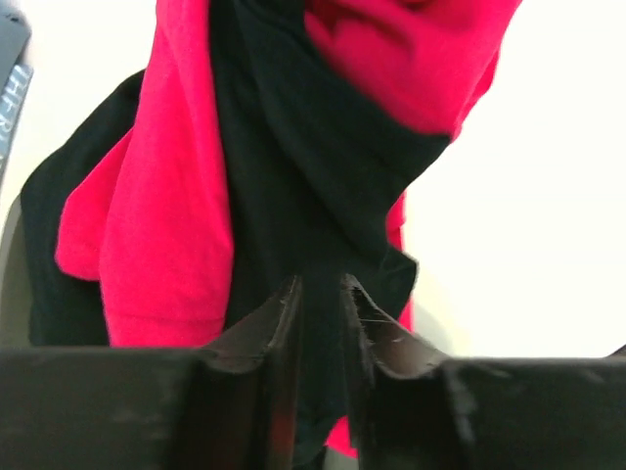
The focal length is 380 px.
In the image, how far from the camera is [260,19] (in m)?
0.122

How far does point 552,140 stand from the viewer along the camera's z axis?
0.216 m

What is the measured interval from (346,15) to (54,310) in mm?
244

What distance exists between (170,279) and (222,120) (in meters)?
0.074

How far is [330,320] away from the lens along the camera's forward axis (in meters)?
0.181

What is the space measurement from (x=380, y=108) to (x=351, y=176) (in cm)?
2.8

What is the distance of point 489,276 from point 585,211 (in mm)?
66

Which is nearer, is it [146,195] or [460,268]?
[146,195]

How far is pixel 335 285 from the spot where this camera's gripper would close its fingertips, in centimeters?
2.6

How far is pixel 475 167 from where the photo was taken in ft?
0.758

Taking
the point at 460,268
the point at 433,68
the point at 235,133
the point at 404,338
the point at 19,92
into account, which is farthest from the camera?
the point at 19,92

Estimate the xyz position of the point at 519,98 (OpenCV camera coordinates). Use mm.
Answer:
(114, -78, 214)

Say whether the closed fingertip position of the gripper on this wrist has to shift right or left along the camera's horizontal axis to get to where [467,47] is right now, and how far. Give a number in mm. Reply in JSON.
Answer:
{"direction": "right", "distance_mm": 46}

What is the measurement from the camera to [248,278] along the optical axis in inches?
6.91

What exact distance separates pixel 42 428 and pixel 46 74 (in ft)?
1.124

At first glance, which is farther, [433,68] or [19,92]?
[19,92]

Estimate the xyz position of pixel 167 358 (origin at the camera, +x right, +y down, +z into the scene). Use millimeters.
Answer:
(-14, 11, 34)

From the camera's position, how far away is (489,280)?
0.820 feet

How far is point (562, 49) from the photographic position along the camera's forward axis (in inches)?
7.96

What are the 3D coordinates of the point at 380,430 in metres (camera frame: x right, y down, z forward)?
(0.010, 0.031, 0.060)

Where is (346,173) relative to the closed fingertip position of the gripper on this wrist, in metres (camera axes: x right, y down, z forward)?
(0.010, -0.043, -0.002)

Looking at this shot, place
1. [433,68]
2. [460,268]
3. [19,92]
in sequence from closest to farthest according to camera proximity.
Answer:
[433,68] < [460,268] < [19,92]

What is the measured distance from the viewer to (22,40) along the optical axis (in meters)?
0.275

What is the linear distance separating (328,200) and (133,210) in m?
0.091

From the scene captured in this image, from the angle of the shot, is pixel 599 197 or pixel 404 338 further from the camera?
pixel 599 197

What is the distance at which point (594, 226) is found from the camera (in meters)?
0.225

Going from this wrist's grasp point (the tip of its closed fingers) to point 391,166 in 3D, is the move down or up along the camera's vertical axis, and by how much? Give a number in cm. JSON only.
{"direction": "up", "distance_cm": 4.5}
